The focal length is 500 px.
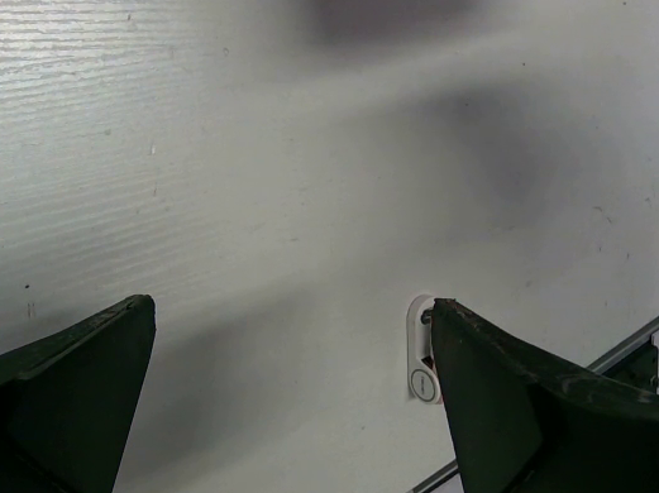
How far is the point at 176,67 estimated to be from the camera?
21.2 cm

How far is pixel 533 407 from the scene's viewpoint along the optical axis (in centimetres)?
8.2

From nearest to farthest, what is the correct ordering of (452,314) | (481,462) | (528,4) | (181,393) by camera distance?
(481,462)
(452,314)
(181,393)
(528,4)

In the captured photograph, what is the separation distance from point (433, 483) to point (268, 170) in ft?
0.84

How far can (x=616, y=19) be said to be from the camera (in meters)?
0.40

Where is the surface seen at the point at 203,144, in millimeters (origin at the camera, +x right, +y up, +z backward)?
(-58, 46, -224)

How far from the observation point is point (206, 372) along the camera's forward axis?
0.791 feet

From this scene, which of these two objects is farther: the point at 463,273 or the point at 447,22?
the point at 463,273

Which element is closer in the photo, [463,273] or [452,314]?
[452,314]

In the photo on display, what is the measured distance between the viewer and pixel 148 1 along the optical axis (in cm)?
20.2

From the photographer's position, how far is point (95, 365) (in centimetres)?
10.8

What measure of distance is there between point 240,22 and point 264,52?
0.02m

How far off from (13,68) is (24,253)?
70 millimetres

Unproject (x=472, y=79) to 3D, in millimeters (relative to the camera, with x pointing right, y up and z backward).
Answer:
(90, 105, -316)

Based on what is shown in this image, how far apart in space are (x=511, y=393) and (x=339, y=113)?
0.659 feet

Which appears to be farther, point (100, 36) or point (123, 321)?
point (100, 36)

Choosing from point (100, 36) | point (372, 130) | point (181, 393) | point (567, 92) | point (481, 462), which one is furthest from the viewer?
point (567, 92)

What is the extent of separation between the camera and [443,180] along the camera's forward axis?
314mm

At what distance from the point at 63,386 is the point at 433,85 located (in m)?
0.26

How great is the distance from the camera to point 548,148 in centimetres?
37.1

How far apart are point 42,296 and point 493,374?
0.580ft

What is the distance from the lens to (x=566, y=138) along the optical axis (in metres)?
0.38

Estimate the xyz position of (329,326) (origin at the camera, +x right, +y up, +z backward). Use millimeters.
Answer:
(0, -45, -280)
